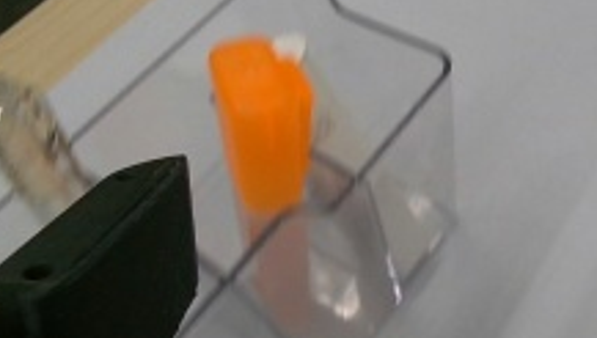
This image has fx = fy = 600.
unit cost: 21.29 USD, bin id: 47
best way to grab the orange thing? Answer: Come down from above and grip the sides of its upper part, keeping clear of the container walls.
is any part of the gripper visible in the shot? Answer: Yes, at the lower left
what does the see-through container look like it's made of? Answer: Clear plastic, probably acrylic
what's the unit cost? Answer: 21.29 USD
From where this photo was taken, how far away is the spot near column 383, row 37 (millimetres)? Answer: Roughly 173 millimetres.
